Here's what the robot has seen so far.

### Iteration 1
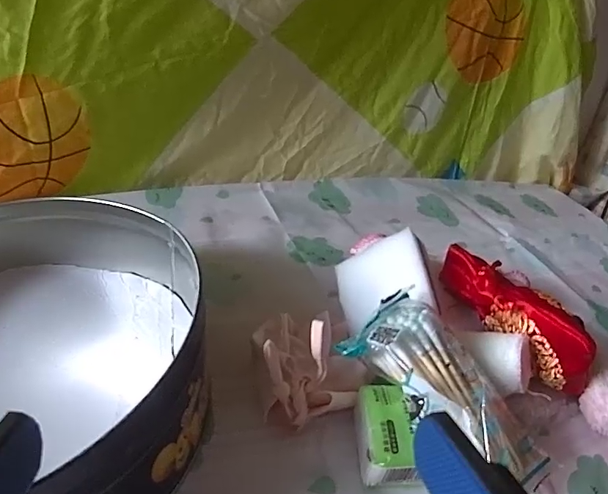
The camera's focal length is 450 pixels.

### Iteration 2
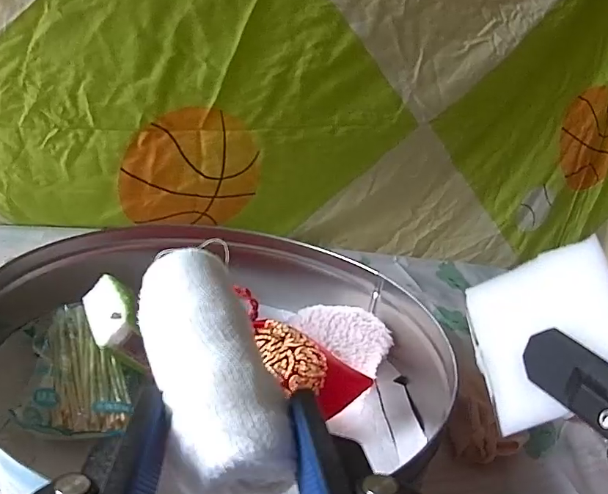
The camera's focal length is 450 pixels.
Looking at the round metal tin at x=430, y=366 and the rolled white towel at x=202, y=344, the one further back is the round metal tin.
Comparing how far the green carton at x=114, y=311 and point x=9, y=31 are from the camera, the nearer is the green carton at x=114, y=311.
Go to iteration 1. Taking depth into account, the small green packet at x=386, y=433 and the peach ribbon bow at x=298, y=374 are 5.3 cm apart.
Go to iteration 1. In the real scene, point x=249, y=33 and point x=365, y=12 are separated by 14.0 cm, point to point.

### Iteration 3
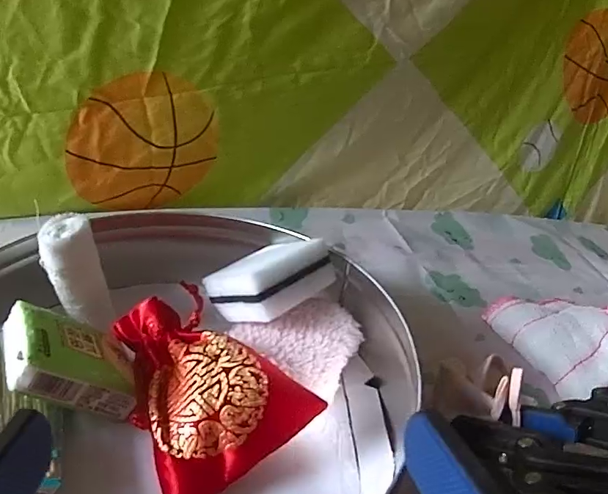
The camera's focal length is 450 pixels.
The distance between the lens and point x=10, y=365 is 16.7 cm.

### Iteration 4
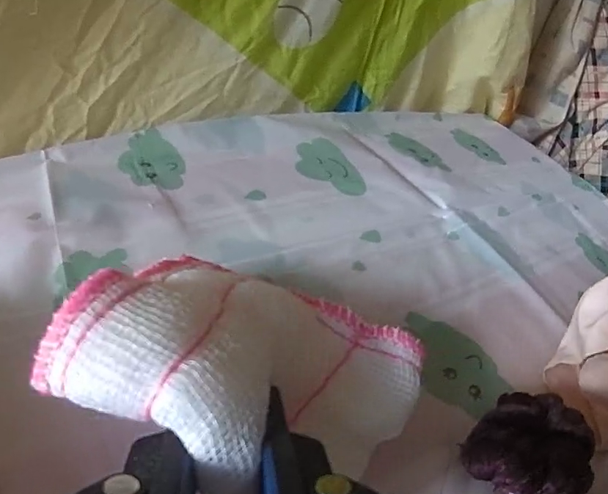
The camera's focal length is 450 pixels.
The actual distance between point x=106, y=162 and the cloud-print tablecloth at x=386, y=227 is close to 18.8 cm.
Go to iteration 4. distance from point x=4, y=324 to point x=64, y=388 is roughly 10.9 cm

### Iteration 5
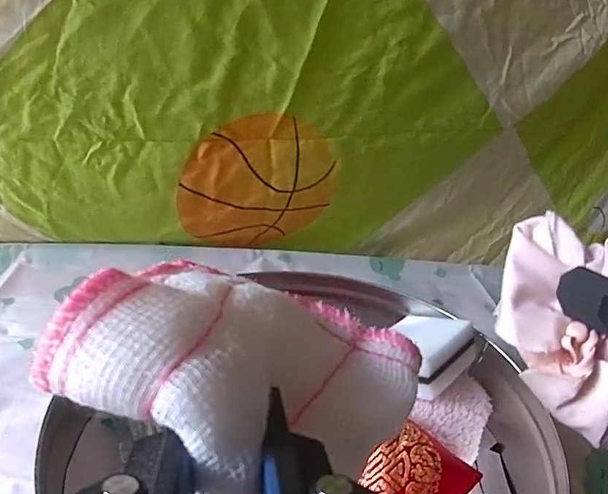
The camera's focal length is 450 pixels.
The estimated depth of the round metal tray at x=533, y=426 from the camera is 22.6 cm.
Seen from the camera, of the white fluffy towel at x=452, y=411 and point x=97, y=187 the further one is point x=97, y=187.
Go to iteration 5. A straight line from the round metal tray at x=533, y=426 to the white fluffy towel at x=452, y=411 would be 5.3 cm long.
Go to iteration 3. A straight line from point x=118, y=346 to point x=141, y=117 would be 23.1 cm long.
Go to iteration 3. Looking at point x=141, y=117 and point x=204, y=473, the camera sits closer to point x=204, y=473.
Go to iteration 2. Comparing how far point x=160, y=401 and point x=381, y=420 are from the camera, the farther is point x=381, y=420.
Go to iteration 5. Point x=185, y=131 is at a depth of 36.3 cm.
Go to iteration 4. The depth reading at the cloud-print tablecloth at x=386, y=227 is 27.1 cm.
